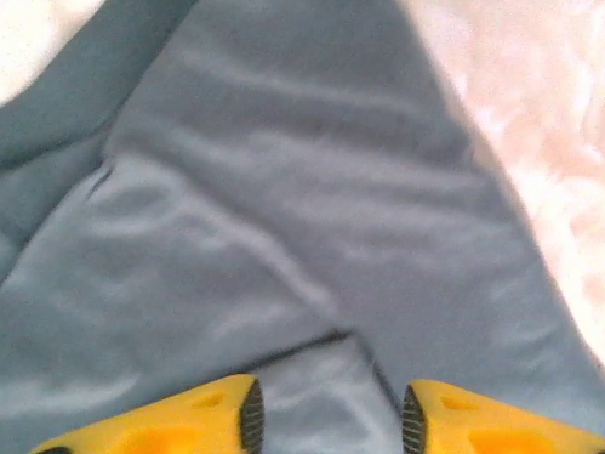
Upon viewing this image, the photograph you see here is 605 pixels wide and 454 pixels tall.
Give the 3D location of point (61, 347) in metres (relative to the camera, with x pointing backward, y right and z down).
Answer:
(-0.182, -0.090, 0.045)

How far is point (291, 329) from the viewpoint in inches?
7.92

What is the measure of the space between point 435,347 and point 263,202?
0.112 meters

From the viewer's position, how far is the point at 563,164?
8.74 inches

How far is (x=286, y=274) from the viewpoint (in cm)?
20.2

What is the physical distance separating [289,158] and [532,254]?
5.27 inches

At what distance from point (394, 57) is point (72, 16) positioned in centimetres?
11.6

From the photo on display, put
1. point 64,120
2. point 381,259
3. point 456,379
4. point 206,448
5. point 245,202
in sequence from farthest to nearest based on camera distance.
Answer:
point 456,379
point 381,259
point 245,202
point 64,120
point 206,448

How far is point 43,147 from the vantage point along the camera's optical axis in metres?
0.167

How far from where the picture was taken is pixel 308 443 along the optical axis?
0.222 metres

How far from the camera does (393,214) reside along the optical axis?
0.679 feet

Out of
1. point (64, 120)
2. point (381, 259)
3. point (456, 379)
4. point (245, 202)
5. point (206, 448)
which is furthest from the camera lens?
point (456, 379)

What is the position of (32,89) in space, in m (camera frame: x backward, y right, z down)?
(-0.162, -0.089, -0.046)

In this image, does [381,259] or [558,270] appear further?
[558,270]

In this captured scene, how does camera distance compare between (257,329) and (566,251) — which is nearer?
(257,329)

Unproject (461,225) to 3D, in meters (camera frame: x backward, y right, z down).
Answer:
(-0.217, 0.074, -0.001)

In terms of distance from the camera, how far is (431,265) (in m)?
0.219

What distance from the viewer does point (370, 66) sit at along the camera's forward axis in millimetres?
187

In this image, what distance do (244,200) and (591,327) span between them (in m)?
0.208

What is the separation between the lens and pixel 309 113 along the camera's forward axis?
0.186 m

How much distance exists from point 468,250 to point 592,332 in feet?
0.342

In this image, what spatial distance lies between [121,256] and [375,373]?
12.1 cm

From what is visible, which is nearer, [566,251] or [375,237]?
[375,237]
